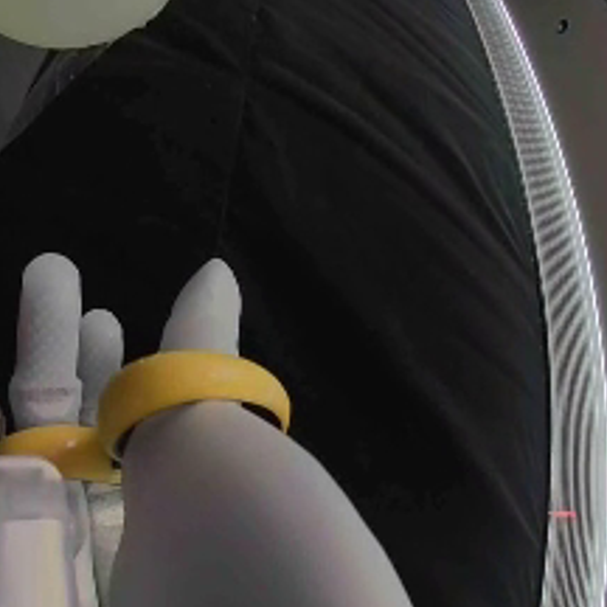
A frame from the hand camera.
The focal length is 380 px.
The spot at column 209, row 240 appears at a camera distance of 0.760 m.
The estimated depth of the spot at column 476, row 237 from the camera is 1.315 m.
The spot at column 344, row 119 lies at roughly 1.111 m from the camera.
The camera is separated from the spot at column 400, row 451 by 0.905 m.
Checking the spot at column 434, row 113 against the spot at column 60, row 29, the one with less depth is the spot at column 60, row 29.
